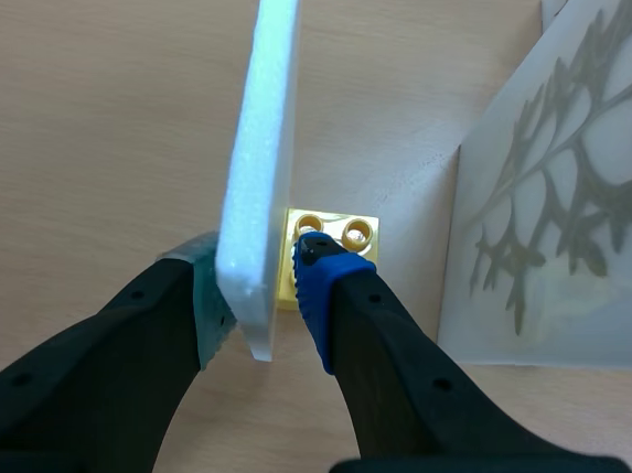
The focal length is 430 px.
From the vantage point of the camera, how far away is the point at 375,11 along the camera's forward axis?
8.36 inches

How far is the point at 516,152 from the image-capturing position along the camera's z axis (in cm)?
12.5

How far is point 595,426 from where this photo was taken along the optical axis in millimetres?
162

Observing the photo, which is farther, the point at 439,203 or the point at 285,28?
the point at 439,203

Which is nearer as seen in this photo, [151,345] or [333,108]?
[151,345]

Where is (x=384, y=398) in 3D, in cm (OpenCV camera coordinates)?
(1.1, 2.7, 7.1)

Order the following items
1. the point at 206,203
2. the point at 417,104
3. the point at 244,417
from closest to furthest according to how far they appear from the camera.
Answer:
the point at 244,417 < the point at 206,203 < the point at 417,104

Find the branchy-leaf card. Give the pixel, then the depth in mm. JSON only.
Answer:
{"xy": [557, 195], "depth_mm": 97}

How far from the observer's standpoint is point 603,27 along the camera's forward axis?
0.091 m

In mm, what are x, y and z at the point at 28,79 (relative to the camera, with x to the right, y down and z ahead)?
(-129, -70, 188)

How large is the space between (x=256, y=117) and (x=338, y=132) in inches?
4.81

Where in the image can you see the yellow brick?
[331, 232]

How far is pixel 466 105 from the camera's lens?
199mm

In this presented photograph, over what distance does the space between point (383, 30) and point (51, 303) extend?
19.0cm

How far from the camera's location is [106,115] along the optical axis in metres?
0.186

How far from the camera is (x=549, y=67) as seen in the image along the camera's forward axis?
114 mm

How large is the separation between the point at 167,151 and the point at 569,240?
153 millimetres

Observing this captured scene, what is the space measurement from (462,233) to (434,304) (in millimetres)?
31

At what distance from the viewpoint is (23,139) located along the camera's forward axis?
0.180 meters
